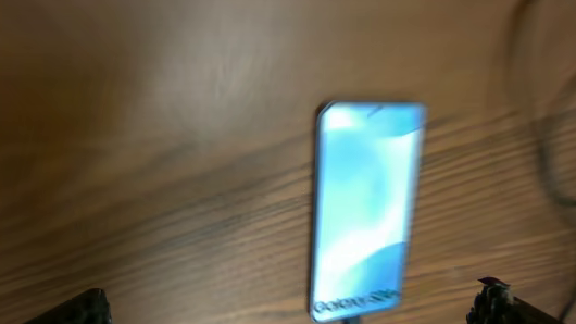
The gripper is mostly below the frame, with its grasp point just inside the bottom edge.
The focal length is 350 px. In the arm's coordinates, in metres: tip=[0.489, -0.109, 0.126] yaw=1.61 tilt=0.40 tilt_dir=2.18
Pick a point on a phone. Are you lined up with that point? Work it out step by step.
Phone: pixel (368, 132)
Where the gripper would land: (209, 190)
Error right in the picture ≈ 0.101 m
Error up in the picture ≈ 0.033 m
Picture right, in the arm's axes = (cos(yaw), sin(yaw)) = (cos(1.61), sin(1.61)) = (-0.039, 0.999)
Picture up, in the arm's axes = (-sin(yaw), cos(yaw)) = (-0.999, -0.039)
Move = error right · picture right + error up · picture up = 0.101 · (-0.039, 0.999) + 0.033 · (-0.999, -0.039) = (-0.037, 0.100) m
Goal = tip + move = (0.489, -0.109) + (-0.037, 0.100) = (0.452, -0.009) m
Length of the move = √((-0.037)² + 0.100²) = 0.107 m
Lined up (within 0.02 m)? 0.107 ≥ 0.02, so no
